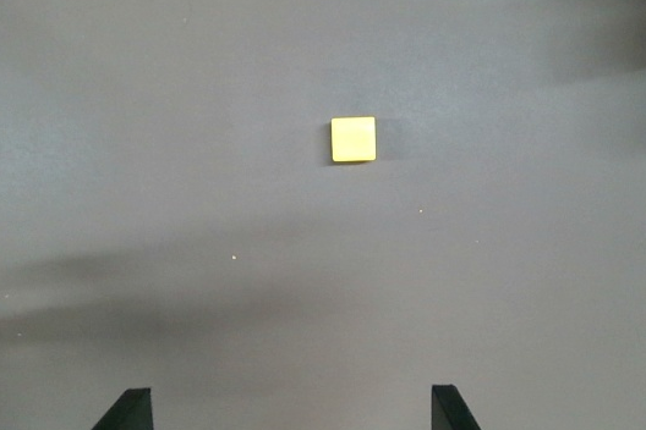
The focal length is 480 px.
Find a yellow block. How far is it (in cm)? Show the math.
Location: (351, 132)
Edge pixels: (353, 117), (353, 160)
Span in the image = 160 - 117 = 43 px
Physical span: about 4.9 cm
Depth = focal length * physical span / span in the image = 480 * 4.9 / 43 = 54.7 cm
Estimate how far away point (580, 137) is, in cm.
58.0
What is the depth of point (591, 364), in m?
0.621
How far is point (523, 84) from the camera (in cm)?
57.3
